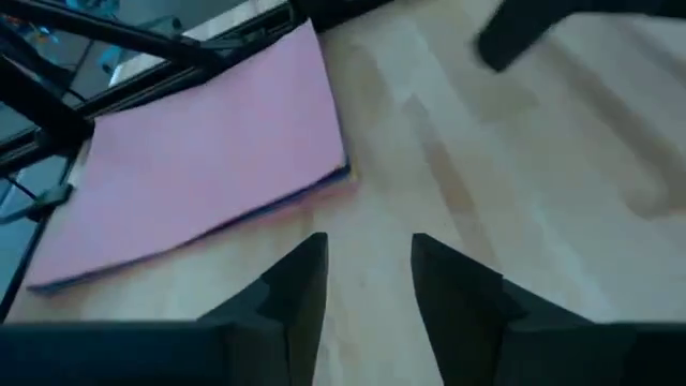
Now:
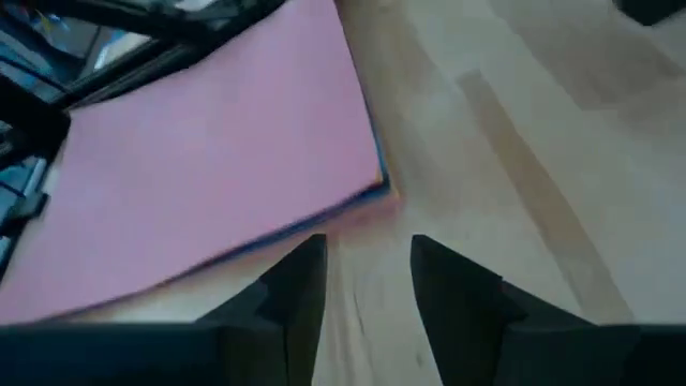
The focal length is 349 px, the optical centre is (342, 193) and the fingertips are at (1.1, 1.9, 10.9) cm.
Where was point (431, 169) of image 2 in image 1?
[380, 162]
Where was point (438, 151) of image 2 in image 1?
[386, 150]
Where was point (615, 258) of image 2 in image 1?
[487, 217]
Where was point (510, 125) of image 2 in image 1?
[434, 133]
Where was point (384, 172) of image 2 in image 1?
[346, 159]
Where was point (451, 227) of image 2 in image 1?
[392, 201]
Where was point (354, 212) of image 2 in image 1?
[324, 190]
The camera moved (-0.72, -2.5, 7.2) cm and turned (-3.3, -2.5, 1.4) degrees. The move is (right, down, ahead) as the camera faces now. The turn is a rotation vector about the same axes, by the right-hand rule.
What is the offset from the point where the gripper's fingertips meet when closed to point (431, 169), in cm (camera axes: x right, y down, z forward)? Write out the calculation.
Same point in image 1: (380, 162)
Lens distortion: small
Corrected for the turn = (380, 162) rotated by (3.3, 2.5, -1.4) degrees = (395, 140)
Shift in x = 395 - 431 = -36 px
Pixels from centre = 395 - 342 = 53 px
Depth = (focal length * move right - pixels from centre * move ahead) / shift = (349 * (-0.72) - 53 * 7.2) / (-36) = (-251.28 - 381.6) / (-36) = -632.88 / (-36) = 17.6 cm
Right of the camera = (x - centre x) * depth / focal length = (431 - 342) * 17.6 / 349 = 4.5 cm
Down from the camera = (y - centre y) * depth / focal length = (169 - 193) * 17.6 / 349 = -1.2 cm
From the fingertips = (right, down, depth) - fingertips = (4.5, -1.2, 17.6) - (1.1, 1.9, 10.9) = (3.4, -3.1, 6.7) cm
Between the fingers? no
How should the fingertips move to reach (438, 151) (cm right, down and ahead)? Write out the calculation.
Same point in image 1: (386, 150)
Lens distortion: small
Corrected for the turn = (386, 150) rotated by (3.3, 2.5, -1.4) degrees = (401, 128)
Shift in x = 401 - 438 = -37 px
Pixels from centre = 401 - 342 = 59 px
Depth = (focal length * move right - pixels from centre * move ahead) / shift = (349 * (-0.72) - 59 * 7.2) / (-37) = (-251.28 - 424.8) / (-37) = -676.08 / (-37) = 18.3 cm
Right of the camera = (x - centre x) * depth / focal length = (438 - 342) * 18.3 / 349 = 5.0 cm
Down from the camera = (y - centre y) * depth / focal length = (151 - 193) * 18.3 / 349 = -2.2 cm
From the fingertips = (right, down, depth) - fingertips = (5.0, -2.2, 18.3) - (1.1, 1.9, 10.9) = (3.9, -4.1, 7.4) cm
Between the fingers? no
